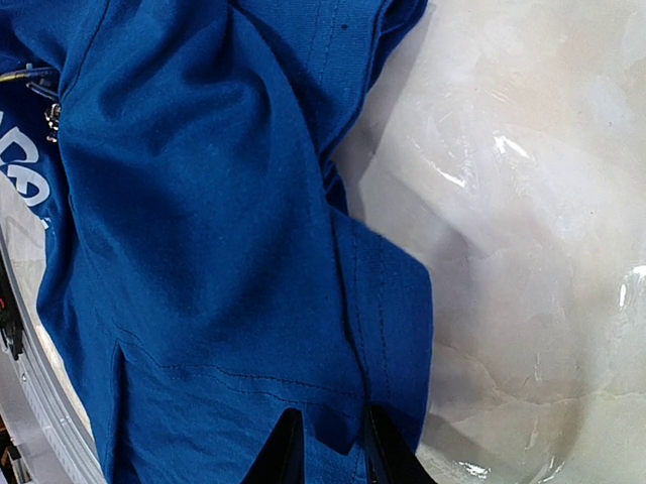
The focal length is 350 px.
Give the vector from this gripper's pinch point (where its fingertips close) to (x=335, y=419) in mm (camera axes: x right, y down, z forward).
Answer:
(2, 2, 4)

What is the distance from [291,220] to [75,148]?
0.081m

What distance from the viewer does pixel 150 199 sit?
0.096m

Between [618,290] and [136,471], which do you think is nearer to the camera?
[618,290]

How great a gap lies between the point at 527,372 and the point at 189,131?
11.9cm

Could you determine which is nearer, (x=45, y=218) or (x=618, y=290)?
(x=618, y=290)

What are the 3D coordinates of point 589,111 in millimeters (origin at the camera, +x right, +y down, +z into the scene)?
(72, -36, 70)

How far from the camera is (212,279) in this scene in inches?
3.65

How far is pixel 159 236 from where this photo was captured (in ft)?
0.311

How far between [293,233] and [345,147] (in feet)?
0.108

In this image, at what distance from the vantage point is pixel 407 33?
3.49 inches

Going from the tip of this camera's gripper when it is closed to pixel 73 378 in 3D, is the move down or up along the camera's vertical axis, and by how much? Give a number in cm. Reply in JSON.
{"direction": "down", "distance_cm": 3.8}

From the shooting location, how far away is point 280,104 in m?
0.084

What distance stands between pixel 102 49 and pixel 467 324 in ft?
0.477

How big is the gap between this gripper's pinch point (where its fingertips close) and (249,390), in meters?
0.031

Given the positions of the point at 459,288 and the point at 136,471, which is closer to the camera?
the point at 459,288

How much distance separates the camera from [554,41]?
7.2cm

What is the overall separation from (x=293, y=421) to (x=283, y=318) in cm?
2.9

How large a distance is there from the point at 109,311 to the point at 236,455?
9.5 centimetres

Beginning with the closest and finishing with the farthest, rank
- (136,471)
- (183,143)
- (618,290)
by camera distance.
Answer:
(618,290), (183,143), (136,471)

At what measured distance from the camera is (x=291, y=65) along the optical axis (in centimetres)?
8.6

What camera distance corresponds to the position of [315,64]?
83 mm

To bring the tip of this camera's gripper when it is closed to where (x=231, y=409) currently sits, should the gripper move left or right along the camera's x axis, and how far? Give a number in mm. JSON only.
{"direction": "left", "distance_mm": 37}

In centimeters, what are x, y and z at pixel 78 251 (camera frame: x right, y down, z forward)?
(-14.7, 0.6, 16.9)

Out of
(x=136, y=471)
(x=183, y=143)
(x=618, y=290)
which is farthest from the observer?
(x=136, y=471)

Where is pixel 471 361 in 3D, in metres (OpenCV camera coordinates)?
(0.041, 0.034, 0.087)

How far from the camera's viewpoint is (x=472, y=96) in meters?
0.084
